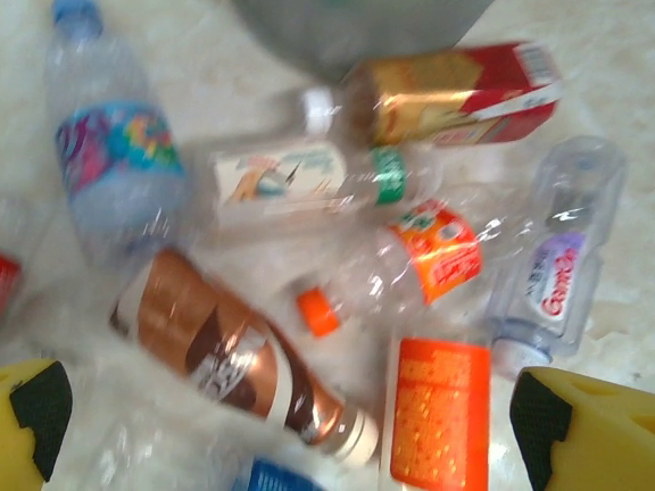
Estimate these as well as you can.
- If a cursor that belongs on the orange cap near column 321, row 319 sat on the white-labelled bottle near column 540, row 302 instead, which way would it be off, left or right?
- Right.
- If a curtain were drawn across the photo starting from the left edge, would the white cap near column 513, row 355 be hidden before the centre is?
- No.
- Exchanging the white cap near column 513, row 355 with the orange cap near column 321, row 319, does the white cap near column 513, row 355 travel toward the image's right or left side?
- Left.
